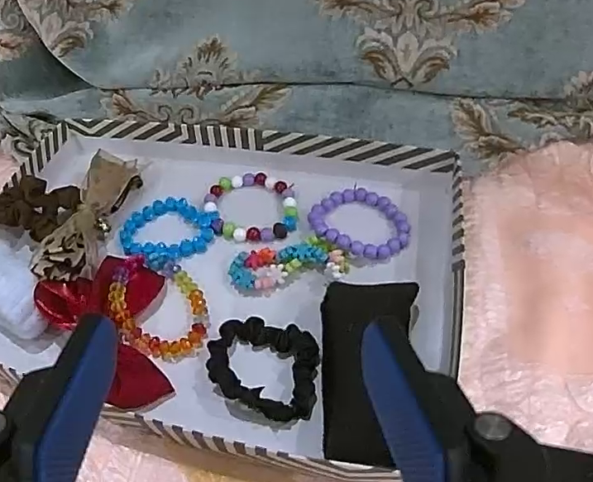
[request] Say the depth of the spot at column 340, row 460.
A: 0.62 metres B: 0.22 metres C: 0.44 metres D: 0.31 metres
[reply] B
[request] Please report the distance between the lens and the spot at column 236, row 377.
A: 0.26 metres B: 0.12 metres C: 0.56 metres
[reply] A
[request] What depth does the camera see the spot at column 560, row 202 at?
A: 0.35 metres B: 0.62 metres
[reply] A
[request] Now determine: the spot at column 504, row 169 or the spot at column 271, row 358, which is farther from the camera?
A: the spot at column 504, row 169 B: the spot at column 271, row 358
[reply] A
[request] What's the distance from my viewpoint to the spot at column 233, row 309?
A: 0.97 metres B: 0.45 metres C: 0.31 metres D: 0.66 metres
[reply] C
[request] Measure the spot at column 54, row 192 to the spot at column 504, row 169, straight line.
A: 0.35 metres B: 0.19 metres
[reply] A
